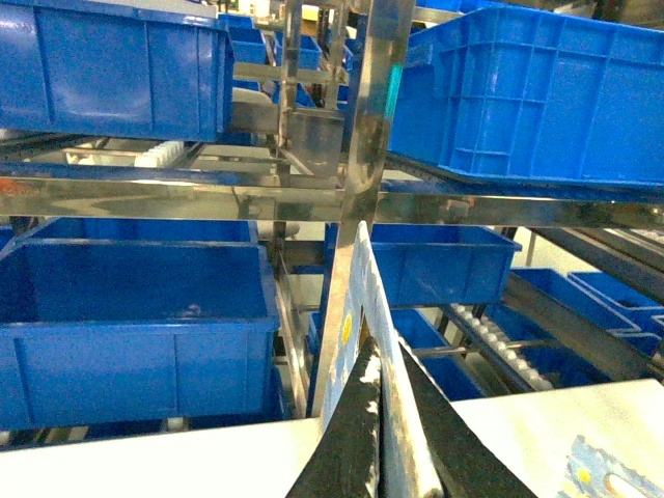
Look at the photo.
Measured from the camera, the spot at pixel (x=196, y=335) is 567mm away.
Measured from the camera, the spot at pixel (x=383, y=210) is 436mm away.
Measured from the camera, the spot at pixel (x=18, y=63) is 539mm away.
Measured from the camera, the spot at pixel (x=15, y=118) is 562mm away.
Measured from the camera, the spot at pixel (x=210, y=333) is 570mm away.
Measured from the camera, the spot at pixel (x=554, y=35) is 400mm away.
